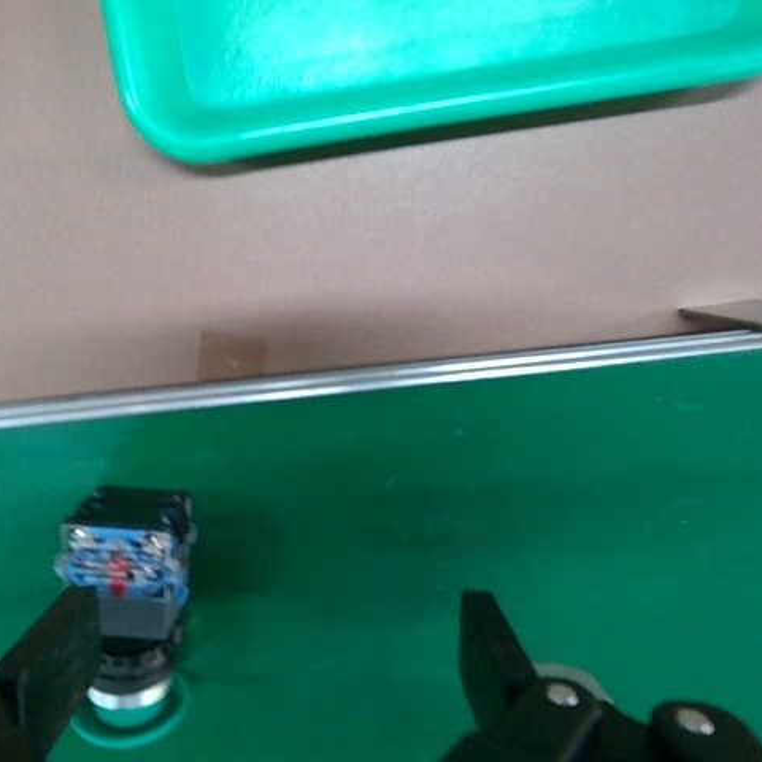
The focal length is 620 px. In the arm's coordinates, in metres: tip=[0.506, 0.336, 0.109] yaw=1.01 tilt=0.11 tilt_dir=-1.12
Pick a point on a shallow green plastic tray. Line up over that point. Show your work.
Shallow green plastic tray: pixel (221, 78)
Going straight down, the gripper lands at: (301, 530)
Error right in the image ~ -0.034 m
Error up in the image ~ 0.162 m
Image right, in the arm's axes = (cos(yaw), sin(yaw)) = (cos(1.01), sin(1.01)) = (0.532, 0.847)
Image up, in the arm's axes = (-sin(yaw), cos(yaw)) = (-0.847, 0.532)
Move = error right * image right + error up * image up = -0.034 * (0.532, 0.847) + 0.162 * (-0.847, 0.532) = (-0.155, 0.057) m
Goal = tip + move = (0.506, 0.336) + (-0.155, 0.057) = (0.351, 0.393) m
Length of the move = sqrt((-0.155)**2 + 0.057**2) = 0.165 m
Lined up before moving (within 0.02 m)? 0.165 >= 0.02, so no
